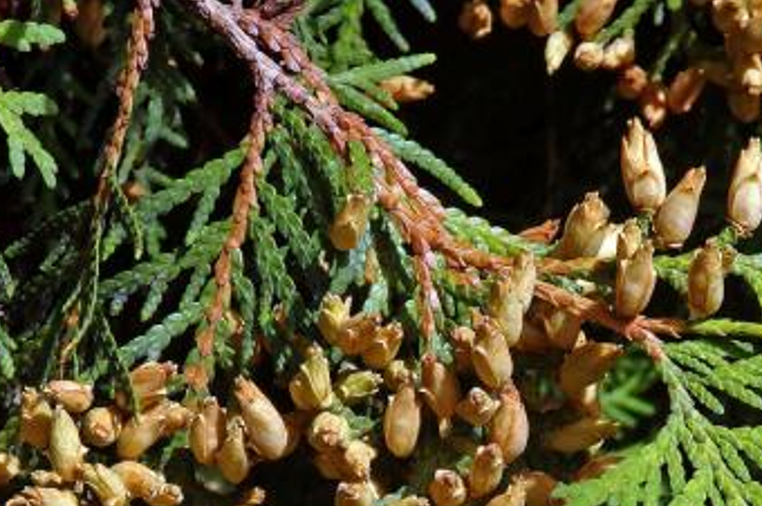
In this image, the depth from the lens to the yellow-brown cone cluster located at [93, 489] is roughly 280 millimetres.
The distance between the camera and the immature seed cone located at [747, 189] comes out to 285 millimetres.
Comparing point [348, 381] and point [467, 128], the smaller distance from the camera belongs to point [348, 381].
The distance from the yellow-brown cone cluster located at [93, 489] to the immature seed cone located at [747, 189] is 80 millimetres.
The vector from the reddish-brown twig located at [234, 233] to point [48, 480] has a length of 35 millimetres.
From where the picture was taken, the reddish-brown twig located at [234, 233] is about 286 millimetres away.
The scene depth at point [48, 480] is 279 millimetres.
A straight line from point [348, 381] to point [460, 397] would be 13 millimetres long.
